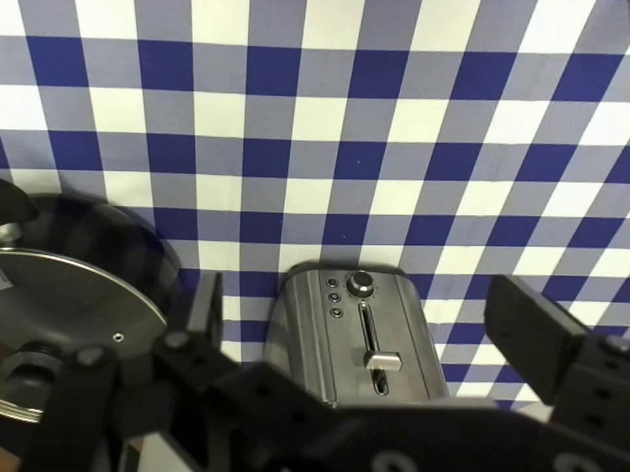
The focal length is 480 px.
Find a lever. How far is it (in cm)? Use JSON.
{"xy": [382, 360], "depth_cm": 40.4}
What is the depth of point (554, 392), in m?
0.126
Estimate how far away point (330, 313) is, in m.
0.467
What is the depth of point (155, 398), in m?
0.110
